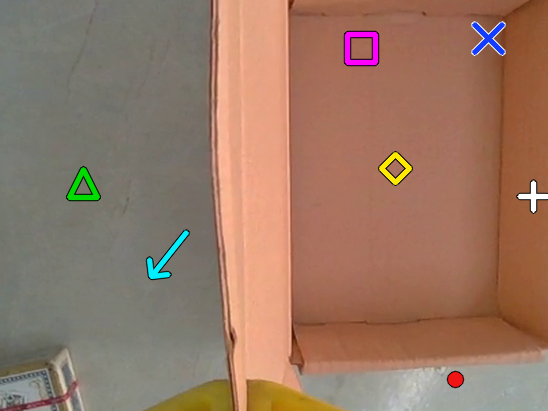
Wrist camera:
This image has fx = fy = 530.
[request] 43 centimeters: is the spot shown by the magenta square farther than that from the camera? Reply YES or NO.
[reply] NO.
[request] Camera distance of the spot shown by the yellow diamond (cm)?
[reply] About 24.5 centimeters.
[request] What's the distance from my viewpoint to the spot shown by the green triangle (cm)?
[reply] About 24.2 centimeters.
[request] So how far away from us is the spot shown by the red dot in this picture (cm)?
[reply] About 26.2 centimeters.
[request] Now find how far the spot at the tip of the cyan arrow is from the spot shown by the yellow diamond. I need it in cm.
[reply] About 12.3 centimeters.
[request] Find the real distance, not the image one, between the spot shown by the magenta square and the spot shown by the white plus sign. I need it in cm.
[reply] About 9.7 centimeters.
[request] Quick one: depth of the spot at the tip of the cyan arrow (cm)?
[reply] About 24.9 centimeters.
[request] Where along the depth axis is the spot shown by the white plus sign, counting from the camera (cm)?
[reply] About 23.2 centimeters.
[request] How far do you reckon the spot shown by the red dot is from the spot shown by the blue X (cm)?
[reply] About 16.0 centimeters.
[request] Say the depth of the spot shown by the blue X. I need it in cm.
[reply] About 24.3 centimeters.
